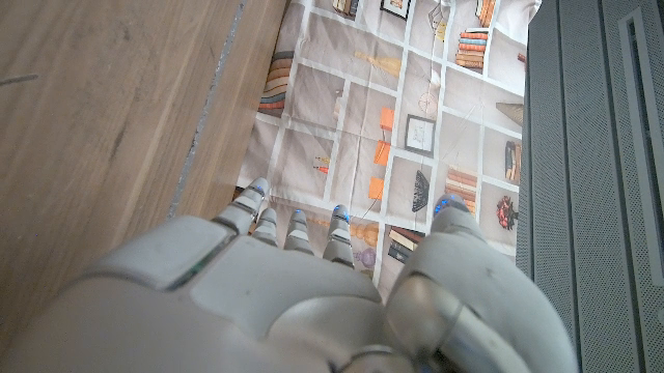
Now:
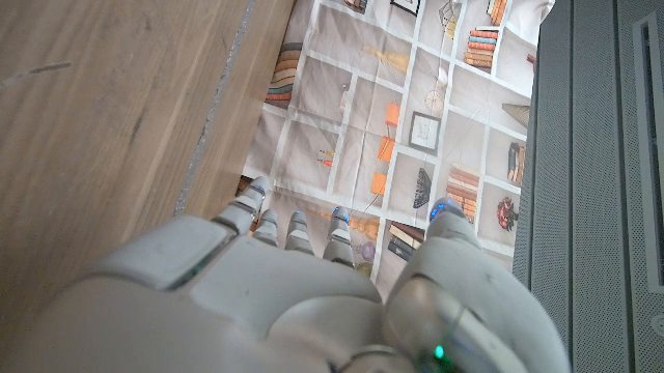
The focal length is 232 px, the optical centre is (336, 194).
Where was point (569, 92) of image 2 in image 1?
[560, 89]
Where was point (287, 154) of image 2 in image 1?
[282, 163]
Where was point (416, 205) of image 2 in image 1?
[415, 208]
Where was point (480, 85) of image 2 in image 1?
[473, 86]
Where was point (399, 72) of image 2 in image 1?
[392, 76]
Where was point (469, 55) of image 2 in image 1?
[460, 57]
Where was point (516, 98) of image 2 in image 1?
[509, 97]
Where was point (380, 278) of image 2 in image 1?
[381, 284]
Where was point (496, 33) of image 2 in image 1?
[486, 34]
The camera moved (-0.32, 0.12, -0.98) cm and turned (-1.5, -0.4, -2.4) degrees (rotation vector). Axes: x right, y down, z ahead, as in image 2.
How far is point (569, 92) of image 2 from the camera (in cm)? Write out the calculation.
In image 1: (560, 89)
Lens distortion: small, but non-square pixels can throw off triangulation
Depth: about 132.9 cm
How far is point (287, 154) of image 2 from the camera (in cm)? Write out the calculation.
In image 1: (282, 163)
Lens distortion: small
With the camera's turn undone = (282, 163) rotated by (1.5, 0.4, 2.4) degrees = (285, 155)
Shift in x = 285 - 287 = -2 px, too small to triangulate
Depth: about 60.6 cm
